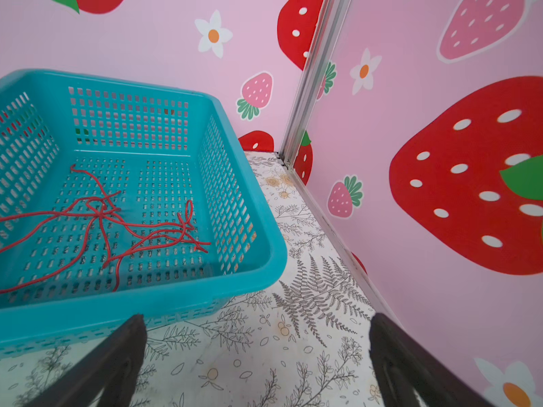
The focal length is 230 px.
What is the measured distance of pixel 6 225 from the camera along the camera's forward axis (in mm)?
210

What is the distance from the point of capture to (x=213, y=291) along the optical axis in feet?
0.442

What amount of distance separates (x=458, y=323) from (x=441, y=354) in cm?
4.8

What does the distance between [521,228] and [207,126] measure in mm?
389

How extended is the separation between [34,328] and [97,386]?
6.5 cm

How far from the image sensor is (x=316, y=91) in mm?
476

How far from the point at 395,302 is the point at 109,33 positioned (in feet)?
1.851

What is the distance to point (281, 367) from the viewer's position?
0.213 meters

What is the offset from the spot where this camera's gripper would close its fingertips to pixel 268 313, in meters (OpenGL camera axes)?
(0.003, -0.062, -0.151)

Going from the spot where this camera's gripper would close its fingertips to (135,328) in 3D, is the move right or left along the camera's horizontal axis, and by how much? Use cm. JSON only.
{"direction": "left", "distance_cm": 4.5}

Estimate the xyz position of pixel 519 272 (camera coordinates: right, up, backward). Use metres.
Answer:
(0.224, -0.058, -0.223)

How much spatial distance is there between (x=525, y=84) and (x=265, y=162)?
1.168 feet

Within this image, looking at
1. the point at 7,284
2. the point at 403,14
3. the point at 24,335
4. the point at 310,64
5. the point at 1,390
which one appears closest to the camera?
the point at 24,335

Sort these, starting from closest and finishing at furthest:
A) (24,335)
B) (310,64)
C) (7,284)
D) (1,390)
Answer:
(24,335) → (1,390) → (7,284) → (310,64)

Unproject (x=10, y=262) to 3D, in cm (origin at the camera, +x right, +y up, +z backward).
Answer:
(-24.4, -5.2, -19.9)

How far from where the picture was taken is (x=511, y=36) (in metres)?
0.219

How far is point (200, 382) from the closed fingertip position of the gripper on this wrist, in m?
0.138

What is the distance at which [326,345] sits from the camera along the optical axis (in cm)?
24.0

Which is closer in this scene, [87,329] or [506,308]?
[87,329]

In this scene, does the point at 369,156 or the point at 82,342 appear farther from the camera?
the point at 369,156

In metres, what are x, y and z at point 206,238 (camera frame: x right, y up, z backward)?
(-0.085, -0.042, -0.288)

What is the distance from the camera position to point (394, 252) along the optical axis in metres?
0.334

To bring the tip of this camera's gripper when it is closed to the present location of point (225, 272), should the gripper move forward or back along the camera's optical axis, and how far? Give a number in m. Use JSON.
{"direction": "forward", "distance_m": 0.144}

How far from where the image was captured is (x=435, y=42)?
0.275 metres

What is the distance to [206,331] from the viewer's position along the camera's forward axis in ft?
0.707

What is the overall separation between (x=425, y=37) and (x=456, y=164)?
152mm

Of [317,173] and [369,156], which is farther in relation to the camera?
[317,173]
